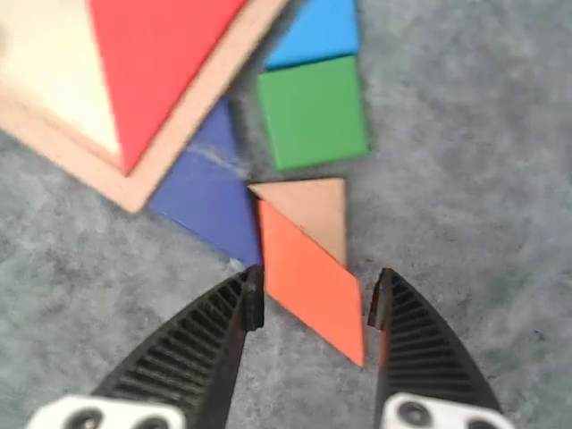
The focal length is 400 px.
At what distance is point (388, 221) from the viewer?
163 millimetres

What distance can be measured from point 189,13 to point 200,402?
127mm

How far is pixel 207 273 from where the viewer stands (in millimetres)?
159

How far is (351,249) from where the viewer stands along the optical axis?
0.163 meters

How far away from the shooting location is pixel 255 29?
145 millimetres

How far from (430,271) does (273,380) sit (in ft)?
0.254

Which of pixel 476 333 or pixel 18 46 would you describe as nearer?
pixel 18 46

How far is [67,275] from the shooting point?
6.09 inches

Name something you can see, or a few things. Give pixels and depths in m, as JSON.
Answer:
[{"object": "orange parallelogram", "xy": [313, 281], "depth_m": 0.155}, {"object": "green square", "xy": [313, 111], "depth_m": 0.147}, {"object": "tan triangle", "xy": [310, 214], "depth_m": 0.152}]

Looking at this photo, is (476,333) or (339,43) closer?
(339,43)

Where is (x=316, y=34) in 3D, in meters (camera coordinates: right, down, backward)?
(0.012, -0.062, -0.145)

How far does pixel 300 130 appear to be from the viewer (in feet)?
0.482

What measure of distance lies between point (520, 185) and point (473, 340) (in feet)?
0.218

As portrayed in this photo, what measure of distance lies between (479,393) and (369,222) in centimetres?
8.7

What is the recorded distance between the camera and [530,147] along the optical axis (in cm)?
16.4

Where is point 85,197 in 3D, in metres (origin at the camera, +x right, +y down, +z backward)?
(-0.074, -0.005, -0.153)

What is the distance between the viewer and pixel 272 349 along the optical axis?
0.164 meters
